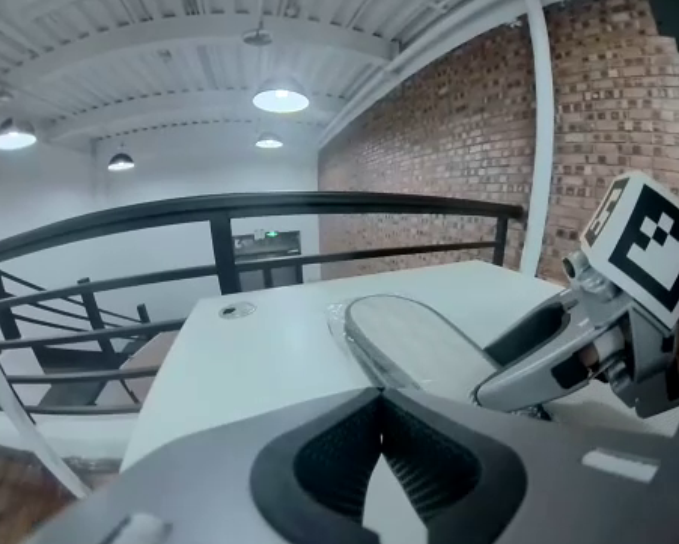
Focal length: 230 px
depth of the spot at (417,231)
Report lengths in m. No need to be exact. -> 2.2 meters
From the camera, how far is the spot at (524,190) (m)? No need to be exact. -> 1.1 meters
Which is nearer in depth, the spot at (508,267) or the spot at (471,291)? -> The spot at (471,291)
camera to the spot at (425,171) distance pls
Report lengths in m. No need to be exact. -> 2.0 meters
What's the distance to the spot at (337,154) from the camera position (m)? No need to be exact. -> 4.3 meters
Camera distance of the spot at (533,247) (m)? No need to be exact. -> 1.0 meters
